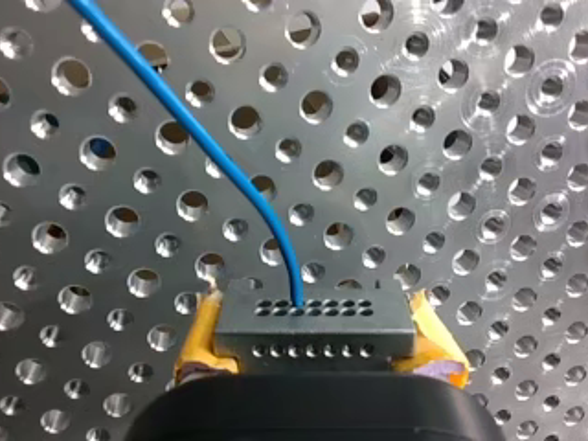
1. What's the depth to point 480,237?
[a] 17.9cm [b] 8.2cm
a
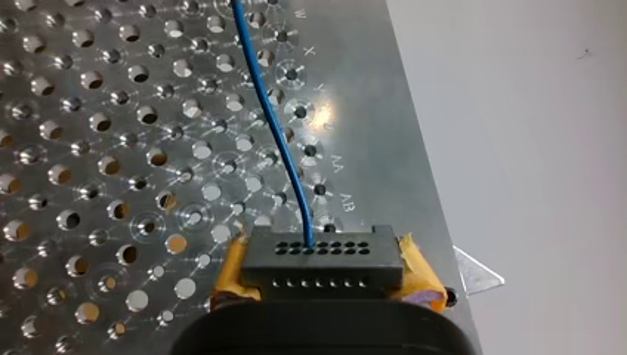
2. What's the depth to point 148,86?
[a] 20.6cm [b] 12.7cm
a
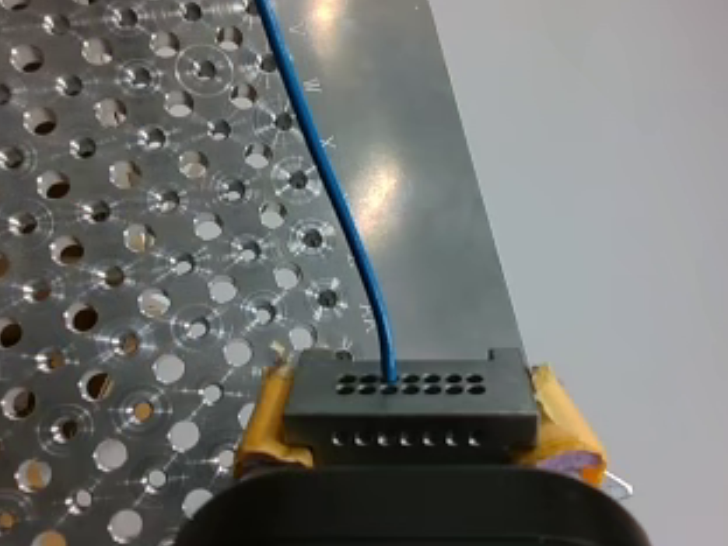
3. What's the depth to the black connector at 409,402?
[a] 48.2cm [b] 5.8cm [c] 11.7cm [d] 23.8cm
c
